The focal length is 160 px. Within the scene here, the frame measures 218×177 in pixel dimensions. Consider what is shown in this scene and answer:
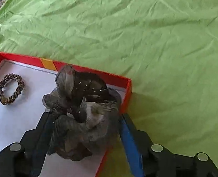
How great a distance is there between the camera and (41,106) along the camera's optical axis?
0.206m

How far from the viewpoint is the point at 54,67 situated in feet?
0.720

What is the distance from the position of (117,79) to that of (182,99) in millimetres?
81

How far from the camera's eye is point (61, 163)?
0.165 metres

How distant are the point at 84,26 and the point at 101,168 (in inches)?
8.90

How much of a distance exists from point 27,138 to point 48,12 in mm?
314

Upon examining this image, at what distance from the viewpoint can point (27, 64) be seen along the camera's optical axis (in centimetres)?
24.3

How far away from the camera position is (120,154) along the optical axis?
0.541 ft

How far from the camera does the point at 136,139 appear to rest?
0.091 m

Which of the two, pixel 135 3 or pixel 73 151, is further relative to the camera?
pixel 135 3

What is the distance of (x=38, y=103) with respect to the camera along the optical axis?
209mm

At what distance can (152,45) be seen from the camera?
217 millimetres

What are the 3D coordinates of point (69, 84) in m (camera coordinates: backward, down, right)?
(-0.131, -0.003, -0.032)

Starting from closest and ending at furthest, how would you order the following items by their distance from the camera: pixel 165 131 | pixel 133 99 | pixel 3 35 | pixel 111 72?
1. pixel 165 131
2. pixel 133 99
3. pixel 111 72
4. pixel 3 35

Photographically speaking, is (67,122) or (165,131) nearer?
(67,122)

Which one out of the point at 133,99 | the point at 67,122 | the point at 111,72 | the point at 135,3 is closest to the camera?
the point at 67,122

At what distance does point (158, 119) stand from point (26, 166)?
143mm

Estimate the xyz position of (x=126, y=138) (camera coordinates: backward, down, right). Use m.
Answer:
(-0.103, 0.033, 0.012)

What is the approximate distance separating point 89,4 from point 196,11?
0.687ft

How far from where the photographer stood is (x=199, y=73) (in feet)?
0.592

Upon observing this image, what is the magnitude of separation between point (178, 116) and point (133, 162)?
4.13 inches

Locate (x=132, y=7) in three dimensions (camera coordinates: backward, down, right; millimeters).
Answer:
(-262, -143, 46)

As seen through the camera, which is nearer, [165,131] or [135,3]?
[165,131]
